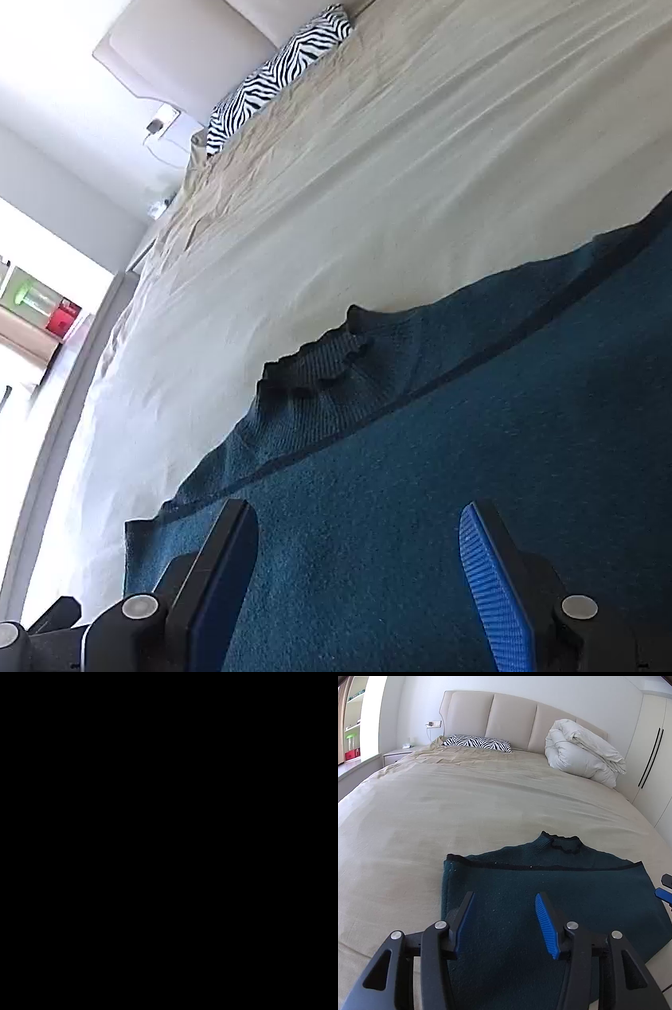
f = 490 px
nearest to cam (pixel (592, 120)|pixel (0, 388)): pixel (592, 120)
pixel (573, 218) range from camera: 0.9 feet
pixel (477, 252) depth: 1.0 feet
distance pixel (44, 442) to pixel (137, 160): 4.4 feet
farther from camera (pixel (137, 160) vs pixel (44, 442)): pixel (137, 160)
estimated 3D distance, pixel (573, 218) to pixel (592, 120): 0.3 feet
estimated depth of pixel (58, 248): 6.6 feet
